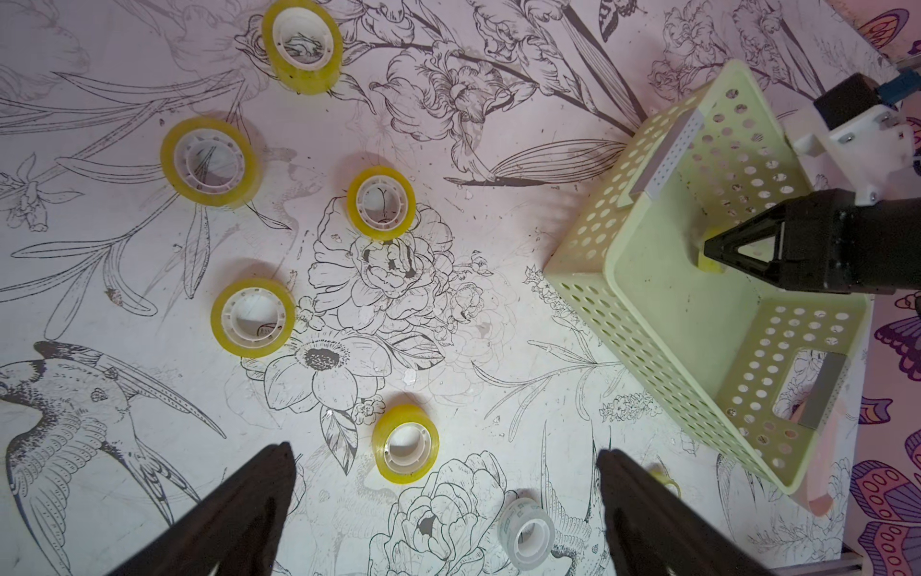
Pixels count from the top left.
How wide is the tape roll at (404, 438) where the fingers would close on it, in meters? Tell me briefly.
Something like 0.047 m.

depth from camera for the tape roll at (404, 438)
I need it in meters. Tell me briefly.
Looks like 0.250 m.

